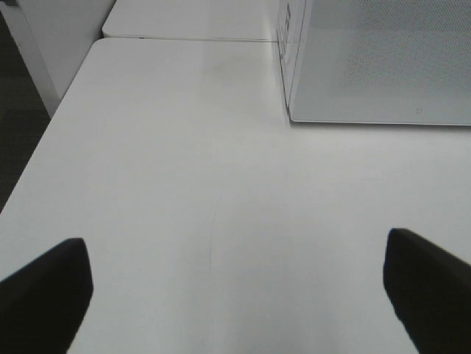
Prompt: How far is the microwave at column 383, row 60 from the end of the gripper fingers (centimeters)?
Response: About 41cm.

